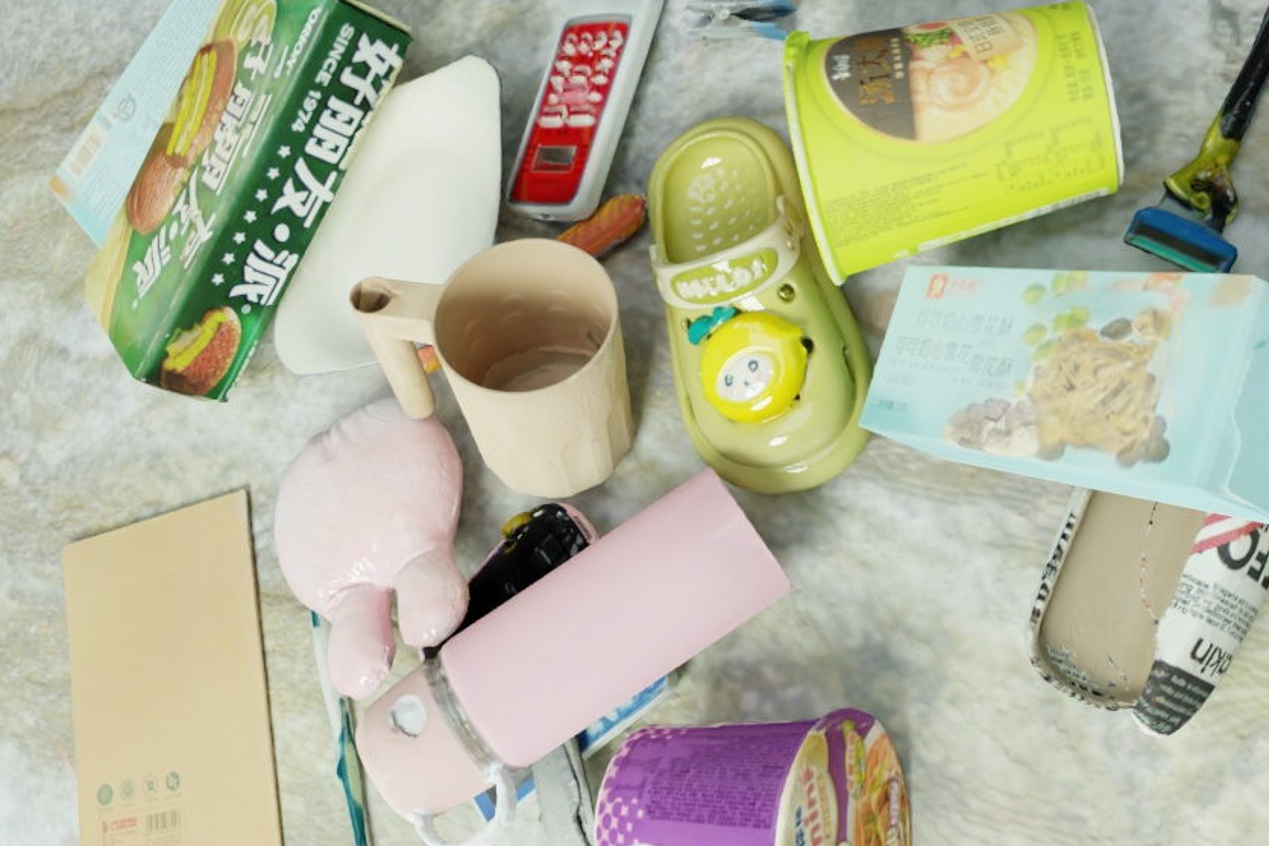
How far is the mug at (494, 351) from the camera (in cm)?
65.7
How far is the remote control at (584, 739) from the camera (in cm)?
66.8
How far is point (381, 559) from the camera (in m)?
0.687
